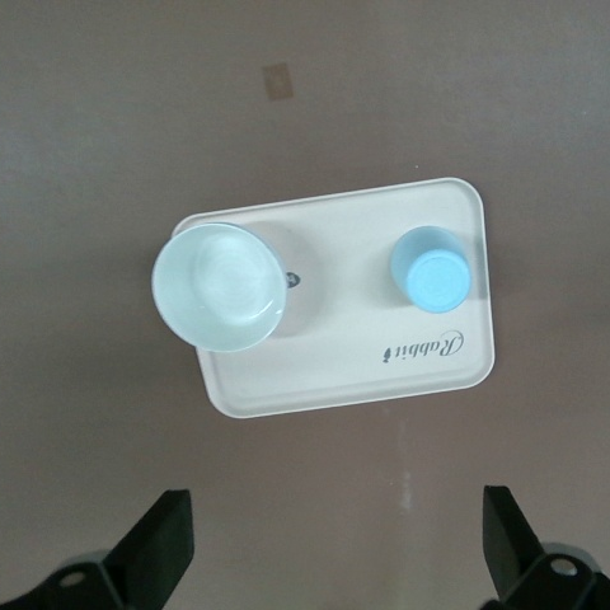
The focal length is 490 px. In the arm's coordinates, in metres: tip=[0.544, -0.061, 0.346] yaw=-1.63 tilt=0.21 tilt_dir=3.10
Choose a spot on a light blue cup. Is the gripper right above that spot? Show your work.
Light blue cup: pixel (431, 272)
Spot straight below the gripper: (358, 270)
Offset right in the image: about 0.063 m
Offset up in the image: about 0.016 m
Image right, in the arm's axes = (cos(yaw), sin(yaw)) = (cos(-1.63), sin(-1.63)) = (-0.059, -0.998)
Image up, in the arm's axes = (-sin(yaw), cos(yaw)) = (0.998, -0.059)
Move = offset right * image right + offset up * image up = 0.063 * (-0.059, -0.998) + 0.016 * (0.998, -0.059) = (0.012, -0.064) m
New position = tip + move = (0.544, -0.061) + (0.012, -0.064) = (0.556, -0.125) m
Distance to move = sqrt(0.012^2 + (-0.064)^2) = 0.065 m
Lined up (within 0.02 m)? 0.065 >= 0.02, so no
